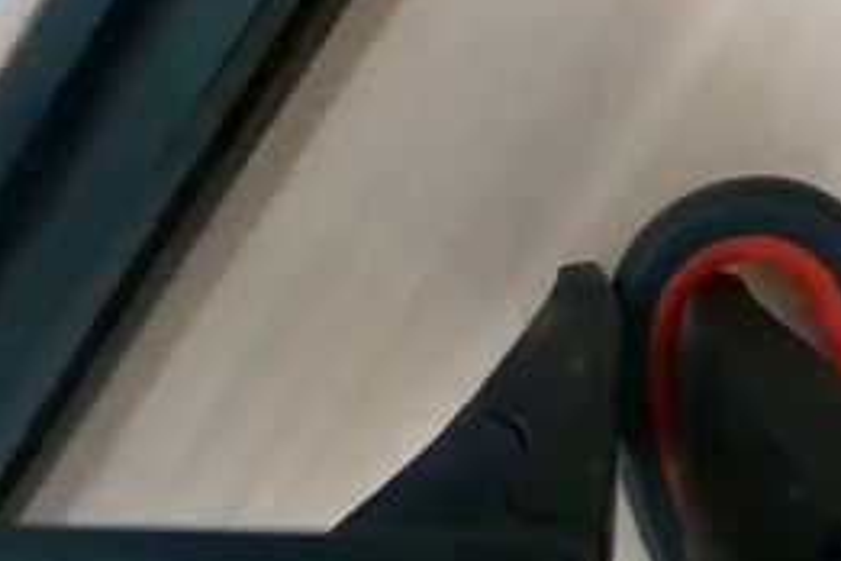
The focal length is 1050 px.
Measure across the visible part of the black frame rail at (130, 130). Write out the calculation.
Physical span: about 2.6 cm
Edge pixels: (13, 55), (222, 190)
Span in pixels = sqrt((222 - 13)^2 + (190 - 55)^2) = 249 px
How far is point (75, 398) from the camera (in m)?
0.118
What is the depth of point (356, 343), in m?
0.115
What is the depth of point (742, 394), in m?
0.076
